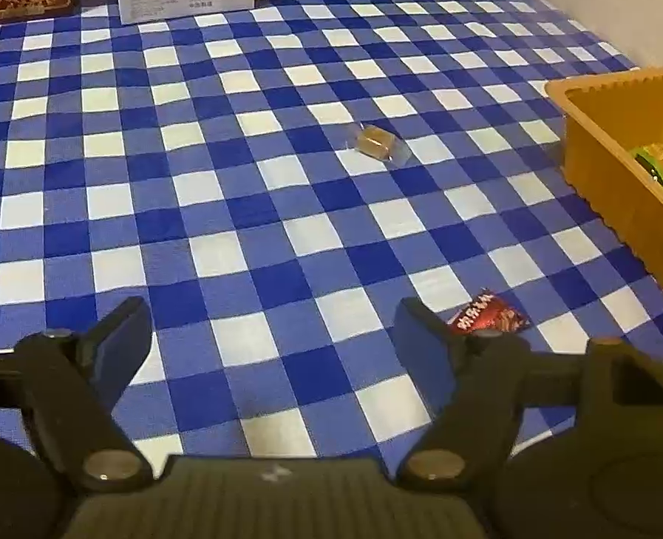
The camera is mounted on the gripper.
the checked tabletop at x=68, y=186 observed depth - 0.314 m
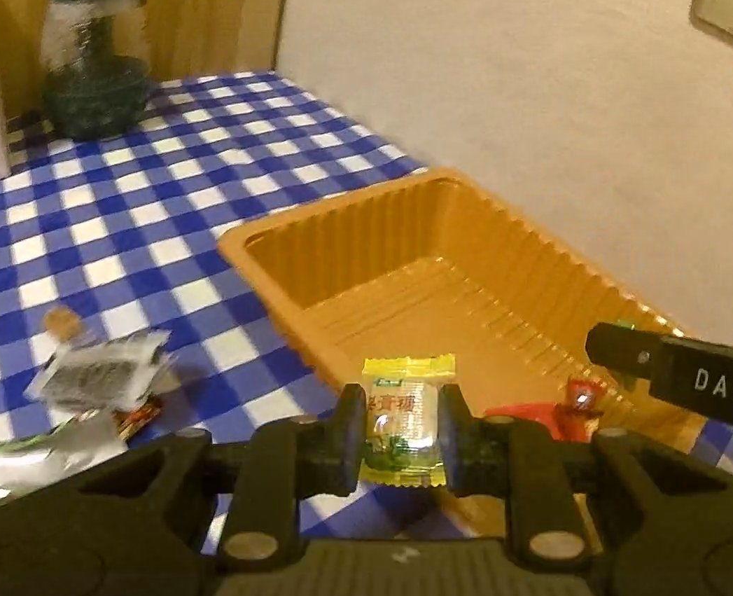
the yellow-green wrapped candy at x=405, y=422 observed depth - 0.143 m
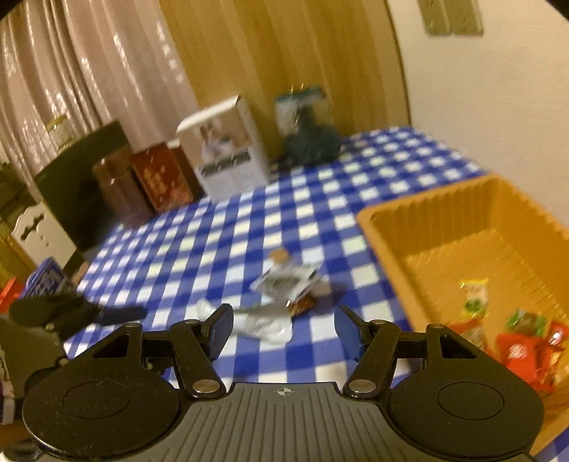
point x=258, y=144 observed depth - 0.531 m
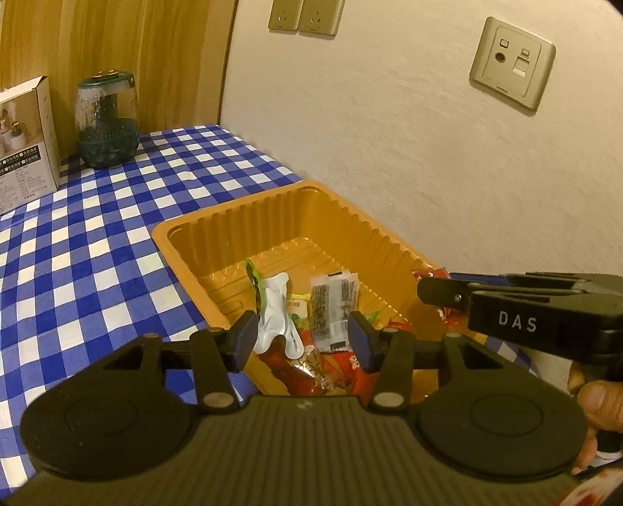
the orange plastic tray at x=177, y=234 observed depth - 0.256 m
